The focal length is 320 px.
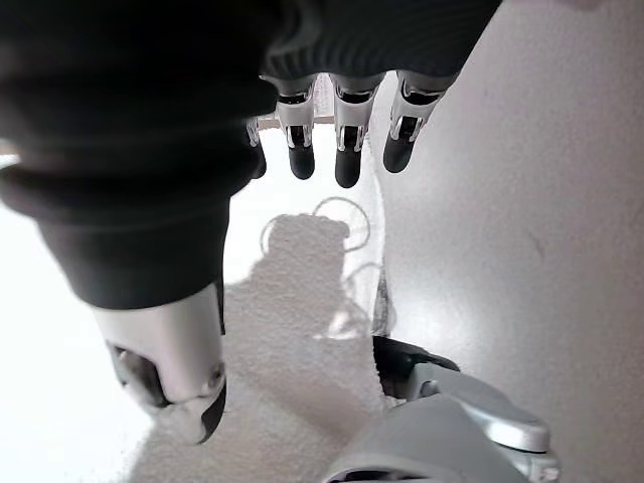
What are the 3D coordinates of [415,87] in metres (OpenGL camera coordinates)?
(0.040, 0.062, -0.117)

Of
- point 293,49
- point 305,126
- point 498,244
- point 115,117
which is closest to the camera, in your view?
point 115,117

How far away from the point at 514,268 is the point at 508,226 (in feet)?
0.231

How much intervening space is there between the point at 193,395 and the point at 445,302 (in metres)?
0.560

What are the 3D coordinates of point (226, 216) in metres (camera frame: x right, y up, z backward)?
(-0.017, 0.009, -0.069)

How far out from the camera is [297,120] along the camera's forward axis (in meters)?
0.162

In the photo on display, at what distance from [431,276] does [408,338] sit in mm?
120

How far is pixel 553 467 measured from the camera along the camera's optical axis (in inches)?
8.12

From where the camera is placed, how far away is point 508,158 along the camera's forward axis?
538 millimetres

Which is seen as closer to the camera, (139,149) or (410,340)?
(139,149)

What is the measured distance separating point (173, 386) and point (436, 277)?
56.1cm

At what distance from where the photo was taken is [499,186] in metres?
0.544

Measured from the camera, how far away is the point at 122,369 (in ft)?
0.243

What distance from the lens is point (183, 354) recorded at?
0.243ft

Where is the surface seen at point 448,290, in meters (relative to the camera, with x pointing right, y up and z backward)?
(0.251, -0.059, -0.565)

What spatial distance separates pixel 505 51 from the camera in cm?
53.0

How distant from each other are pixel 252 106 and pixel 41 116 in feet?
0.107

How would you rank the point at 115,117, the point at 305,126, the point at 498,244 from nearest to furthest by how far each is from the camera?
the point at 115,117 < the point at 305,126 < the point at 498,244

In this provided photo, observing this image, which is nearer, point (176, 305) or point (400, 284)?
point (176, 305)

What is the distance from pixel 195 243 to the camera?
0.065m

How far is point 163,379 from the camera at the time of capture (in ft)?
0.249
